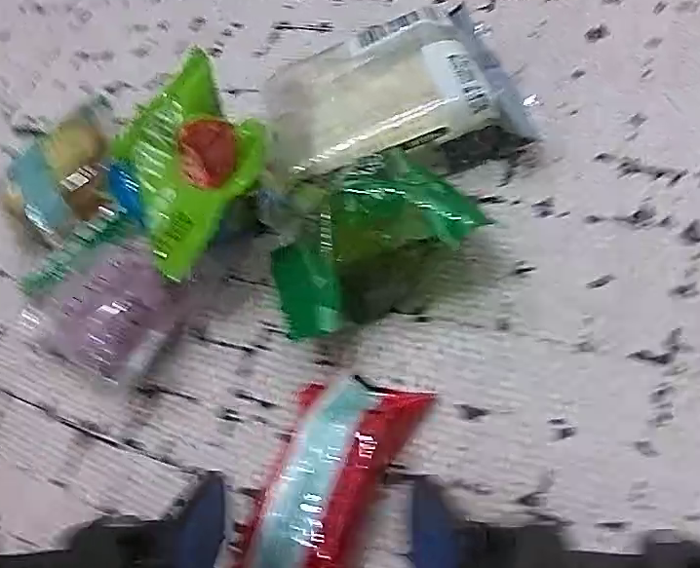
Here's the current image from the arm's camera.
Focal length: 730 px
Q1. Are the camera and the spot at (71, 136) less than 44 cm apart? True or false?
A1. true

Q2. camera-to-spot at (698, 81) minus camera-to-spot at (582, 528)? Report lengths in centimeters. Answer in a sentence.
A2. From the viewpoint, the spot at (698, 81) is farther than the spot at (582, 528) by approximately 5.7 cm.

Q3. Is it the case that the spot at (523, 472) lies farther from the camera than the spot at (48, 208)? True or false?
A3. false

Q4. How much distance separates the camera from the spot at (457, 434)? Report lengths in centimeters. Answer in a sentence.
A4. The spot at (457, 434) has a depth from the camera of 15.8 cm.

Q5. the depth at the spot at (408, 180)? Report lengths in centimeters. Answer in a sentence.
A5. The distance from the camera to the spot at (408, 180) is 17.1 cm.

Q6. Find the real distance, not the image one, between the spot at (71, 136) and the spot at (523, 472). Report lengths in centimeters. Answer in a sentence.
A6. The vector from the spot at (71, 136) to the spot at (523, 472) has a length of 19.8 cm.

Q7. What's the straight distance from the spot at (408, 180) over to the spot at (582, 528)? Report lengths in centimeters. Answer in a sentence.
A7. The straight-line distance between the spot at (408, 180) and the spot at (582, 528) is 8.8 cm.

